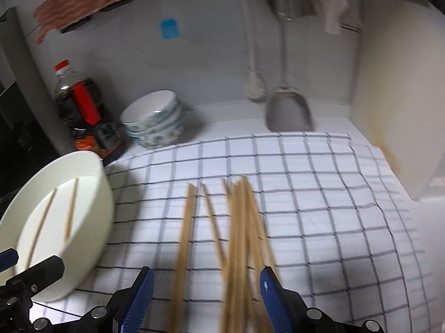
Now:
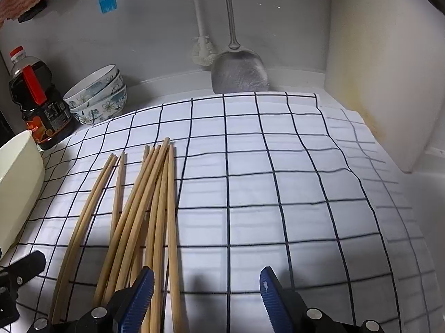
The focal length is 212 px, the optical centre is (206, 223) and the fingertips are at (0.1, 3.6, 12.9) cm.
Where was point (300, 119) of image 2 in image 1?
[340, 158]
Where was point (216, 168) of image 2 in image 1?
[286, 204]
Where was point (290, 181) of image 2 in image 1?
[338, 215]
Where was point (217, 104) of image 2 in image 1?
[275, 143]
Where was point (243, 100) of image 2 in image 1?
[296, 140]
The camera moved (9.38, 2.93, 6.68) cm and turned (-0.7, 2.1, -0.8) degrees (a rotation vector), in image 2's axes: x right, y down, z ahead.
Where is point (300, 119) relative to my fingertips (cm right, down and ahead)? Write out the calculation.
Same point in image 1: (340, 158)
Lens distortion: too large to triangulate
Depth ≈ 24.5 cm
Right of the camera ≈ 12.9 cm
Down from the camera ≈ -14.4 cm
From the fingertips = (right, down, depth) − fingertips = (12.9, -14.4, 24.5) − (0.1, 3.6, 12.9) = (12.8, -18.0, 11.6) cm
Between the fingers? no
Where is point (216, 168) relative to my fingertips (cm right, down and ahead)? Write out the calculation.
Same point in image 1: (286, 204)
Lens distortion: too large to triangulate
Depth ≈ 21.9 cm
Right of the camera = (x − centre x) × depth ÷ focal length = (216 − 206) × 21.9 ÷ 212 = 1.0 cm
Down from the camera = (y − centre y) × depth ÷ focal length = (168 − 223) × 21.9 ÷ 212 = -5.7 cm
From the fingertips = (right, down, depth) − fingertips = (1.0, -5.7, 21.9) − (0.1, 3.6, 12.9) = (0.9, -9.3, 9.0) cm
Between the fingers? no
